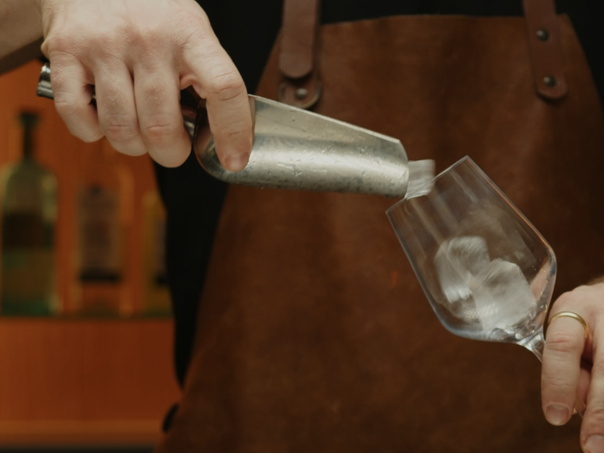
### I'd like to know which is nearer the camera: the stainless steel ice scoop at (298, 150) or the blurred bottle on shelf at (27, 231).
the stainless steel ice scoop

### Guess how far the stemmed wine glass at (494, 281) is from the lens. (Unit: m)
1.033 m

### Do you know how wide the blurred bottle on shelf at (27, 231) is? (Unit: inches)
2.7 in

